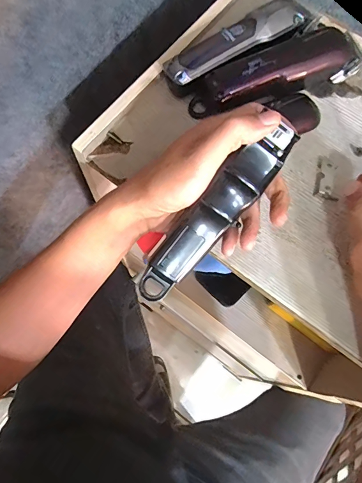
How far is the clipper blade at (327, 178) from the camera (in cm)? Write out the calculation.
Opposite edges: (327, 157), (322, 198)
Real span ≈ 3.9 cm
Span in pixels = √((327 − 322)² + (198 − 157)²) = 41 px
Focal length ≈ 370 px
Distance = focal length × real span / span in pixels = 370 × 3.9 / 41 = 35.2 cm
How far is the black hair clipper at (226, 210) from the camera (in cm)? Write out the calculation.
Opposite edges: (285, 122), (146, 300)
Real span ≈ 18.4 cm
Span in pixels = √((285 − 146)² + (300 − 122)²) = 226 px
Distance = focal length × real span / span in pixels = 370 × 18.4 / 226 = 30.1 cm
